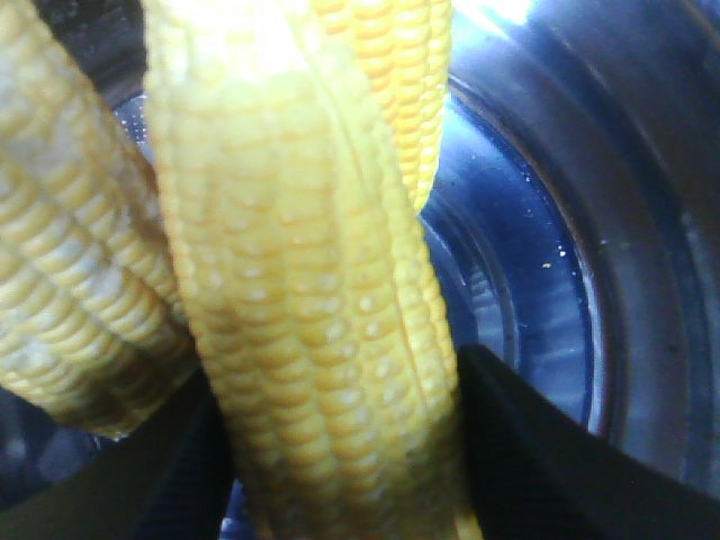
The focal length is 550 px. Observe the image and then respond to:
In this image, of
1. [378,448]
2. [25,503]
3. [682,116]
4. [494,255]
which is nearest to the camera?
[25,503]

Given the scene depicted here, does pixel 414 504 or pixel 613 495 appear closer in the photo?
pixel 613 495

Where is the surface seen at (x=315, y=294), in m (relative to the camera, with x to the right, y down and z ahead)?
(-0.004, 0.007, 0.080)

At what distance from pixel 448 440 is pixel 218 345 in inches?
1.69

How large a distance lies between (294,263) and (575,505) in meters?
0.046

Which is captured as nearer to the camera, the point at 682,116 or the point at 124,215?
the point at 124,215

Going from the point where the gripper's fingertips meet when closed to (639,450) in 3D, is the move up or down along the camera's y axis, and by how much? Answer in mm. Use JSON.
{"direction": "down", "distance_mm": 34}

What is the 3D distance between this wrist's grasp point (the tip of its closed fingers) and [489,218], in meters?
0.088

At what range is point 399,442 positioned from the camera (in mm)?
90

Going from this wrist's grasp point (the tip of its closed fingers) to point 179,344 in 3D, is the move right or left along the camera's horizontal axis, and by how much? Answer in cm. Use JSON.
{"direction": "left", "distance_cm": 3.2}

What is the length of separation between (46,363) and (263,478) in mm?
41

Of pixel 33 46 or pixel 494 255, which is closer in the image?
pixel 33 46

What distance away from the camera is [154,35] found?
0.073 meters

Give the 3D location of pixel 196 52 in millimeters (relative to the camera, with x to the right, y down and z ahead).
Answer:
(-19, -25, 71)

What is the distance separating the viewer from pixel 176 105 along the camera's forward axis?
0.074 metres

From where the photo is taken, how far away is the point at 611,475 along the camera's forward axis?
72 mm

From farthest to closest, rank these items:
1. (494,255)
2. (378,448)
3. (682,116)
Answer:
1. (494,255)
2. (682,116)
3. (378,448)

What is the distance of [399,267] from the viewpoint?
0.086 metres

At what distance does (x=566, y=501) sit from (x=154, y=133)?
0.232ft

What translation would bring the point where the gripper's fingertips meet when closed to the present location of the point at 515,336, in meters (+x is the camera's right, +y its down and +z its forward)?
(0.055, -0.001, 0.061)

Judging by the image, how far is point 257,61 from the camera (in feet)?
0.235

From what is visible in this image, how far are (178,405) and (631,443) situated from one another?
14.7 centimetres

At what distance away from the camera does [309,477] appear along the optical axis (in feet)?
0.286

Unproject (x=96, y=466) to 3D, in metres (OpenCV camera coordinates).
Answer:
(-0.033, 0.029, 0.076)

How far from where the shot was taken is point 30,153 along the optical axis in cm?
7.9

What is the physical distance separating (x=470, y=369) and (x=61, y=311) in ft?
0.238

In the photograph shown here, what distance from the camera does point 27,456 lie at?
0.150 metres
